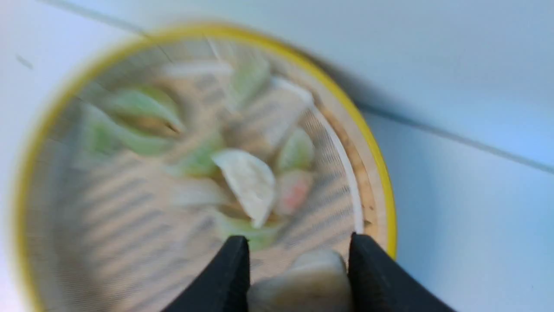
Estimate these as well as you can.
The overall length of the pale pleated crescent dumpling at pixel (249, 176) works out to 2 inches.
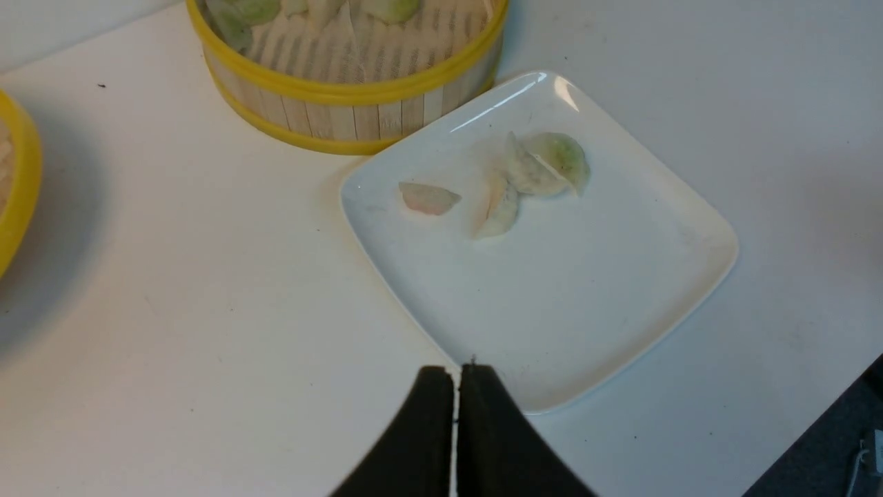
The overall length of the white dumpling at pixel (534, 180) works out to 2 inches.
